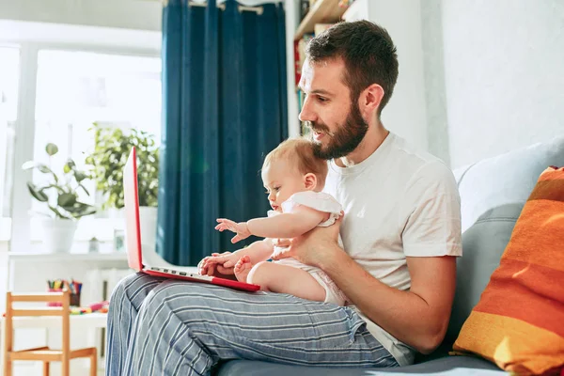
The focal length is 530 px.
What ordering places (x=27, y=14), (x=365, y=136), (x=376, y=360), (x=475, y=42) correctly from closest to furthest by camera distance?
(x=376, y=360)
(x=365, y=136)
(x=475, y=42)
(x=27, y=14)

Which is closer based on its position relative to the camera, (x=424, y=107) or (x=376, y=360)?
(x=376, y=360)

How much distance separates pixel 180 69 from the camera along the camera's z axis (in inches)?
126

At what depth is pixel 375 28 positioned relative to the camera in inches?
52.3

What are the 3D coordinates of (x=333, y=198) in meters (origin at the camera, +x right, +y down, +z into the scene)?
(0.12, 0.03, 1.24)

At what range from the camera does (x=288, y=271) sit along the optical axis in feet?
3.84

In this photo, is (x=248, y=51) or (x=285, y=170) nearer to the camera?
(x=285, y=170)

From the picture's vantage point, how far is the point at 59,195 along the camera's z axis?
9.89 ft

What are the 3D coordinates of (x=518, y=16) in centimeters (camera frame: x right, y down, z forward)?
(71, -51, 159)

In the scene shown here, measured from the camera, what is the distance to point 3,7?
3.14m

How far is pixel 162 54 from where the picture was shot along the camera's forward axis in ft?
10.5

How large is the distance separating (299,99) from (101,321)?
1.62 metres

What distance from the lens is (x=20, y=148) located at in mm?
3260

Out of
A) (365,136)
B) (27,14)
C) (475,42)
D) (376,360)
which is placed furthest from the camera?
(27,14)

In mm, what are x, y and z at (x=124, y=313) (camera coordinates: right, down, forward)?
(-351, 279, 1188)

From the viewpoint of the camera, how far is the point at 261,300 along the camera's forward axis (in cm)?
102

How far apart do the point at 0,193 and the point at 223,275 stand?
2.49 m

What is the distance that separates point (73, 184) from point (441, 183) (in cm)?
277

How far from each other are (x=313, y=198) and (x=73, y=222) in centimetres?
227

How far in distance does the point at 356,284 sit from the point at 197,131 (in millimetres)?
2251

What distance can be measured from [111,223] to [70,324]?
1.06m

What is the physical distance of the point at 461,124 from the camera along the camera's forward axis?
1912mm

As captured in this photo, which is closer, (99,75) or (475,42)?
(475,42)
